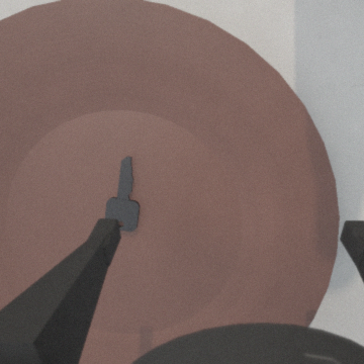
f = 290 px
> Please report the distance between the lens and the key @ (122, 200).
0.181 meters
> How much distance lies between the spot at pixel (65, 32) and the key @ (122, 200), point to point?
0.094 meters
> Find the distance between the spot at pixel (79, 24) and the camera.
0.155 meters
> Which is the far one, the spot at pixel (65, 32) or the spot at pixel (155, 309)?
The spot at pixel (155, 309)
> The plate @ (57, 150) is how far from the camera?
0.182 meters
